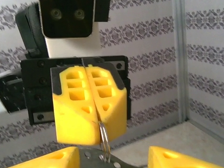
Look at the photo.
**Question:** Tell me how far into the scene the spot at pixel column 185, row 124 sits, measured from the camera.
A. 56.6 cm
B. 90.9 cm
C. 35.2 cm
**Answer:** B. 90.9 cm

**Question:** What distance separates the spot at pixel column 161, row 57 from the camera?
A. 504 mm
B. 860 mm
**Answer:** B. 860 mm

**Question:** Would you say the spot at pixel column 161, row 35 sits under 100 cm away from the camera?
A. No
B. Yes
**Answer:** B. Yes

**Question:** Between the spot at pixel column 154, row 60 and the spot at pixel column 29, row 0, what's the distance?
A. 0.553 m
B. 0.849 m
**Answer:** A. 0.553 m

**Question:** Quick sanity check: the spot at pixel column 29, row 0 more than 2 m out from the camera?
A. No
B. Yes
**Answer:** A. No

